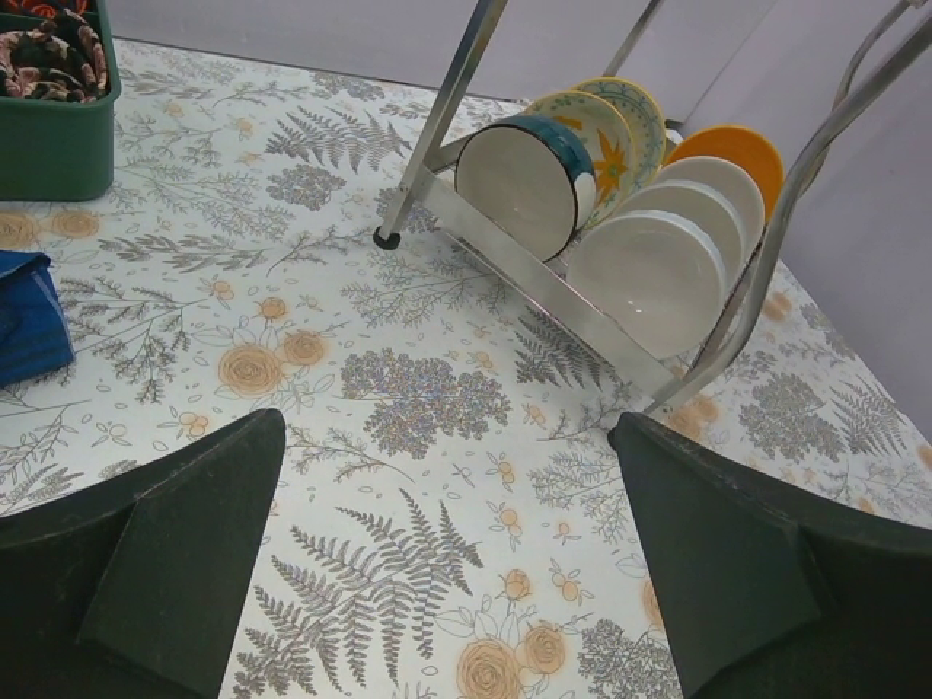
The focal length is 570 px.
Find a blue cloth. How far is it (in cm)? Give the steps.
Location: (34, 326)
Edges: (37, 254), (37, 374)
Size in pixels = 374 - 254 = 120 px
Physical size ≈ 6.7 cm
Depth = focal length × physical size / size in pixels = 570 × 6.7 / 120 = 31.8 cm
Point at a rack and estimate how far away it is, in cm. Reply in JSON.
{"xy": [468, 226], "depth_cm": 45.8}
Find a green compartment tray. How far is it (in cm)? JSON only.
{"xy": [56, 144], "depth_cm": 35.2}
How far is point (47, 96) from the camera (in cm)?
38.8
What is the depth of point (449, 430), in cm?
40.8
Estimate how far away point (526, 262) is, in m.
0.445
